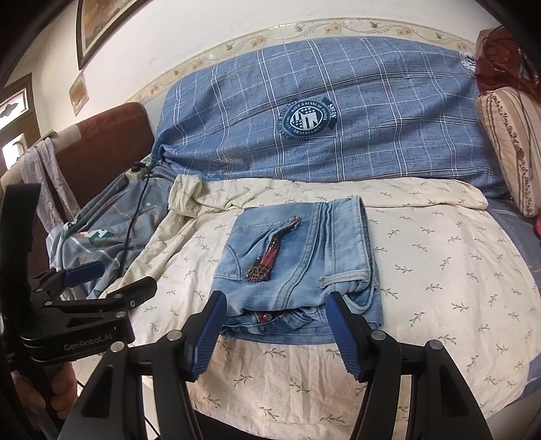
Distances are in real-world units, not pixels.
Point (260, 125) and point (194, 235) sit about 33.3 cm from each other.
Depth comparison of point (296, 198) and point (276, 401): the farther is point (296, 198).
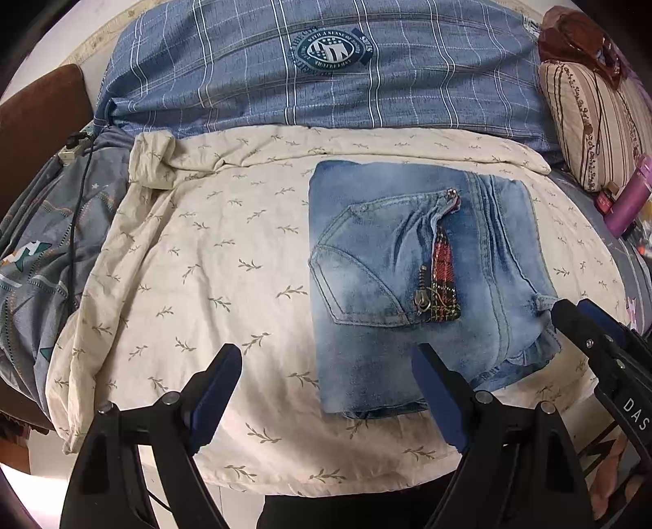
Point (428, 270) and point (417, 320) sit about 3.4 cm from each other.
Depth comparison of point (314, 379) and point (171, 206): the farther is point (171, 206).
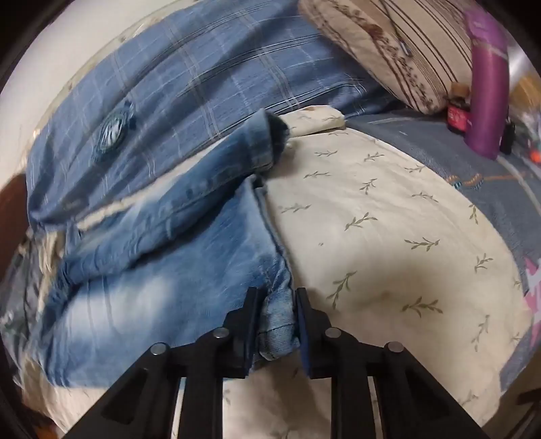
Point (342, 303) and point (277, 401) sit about 6.8 cm from each other.
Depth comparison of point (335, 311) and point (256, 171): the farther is point (256, 171).
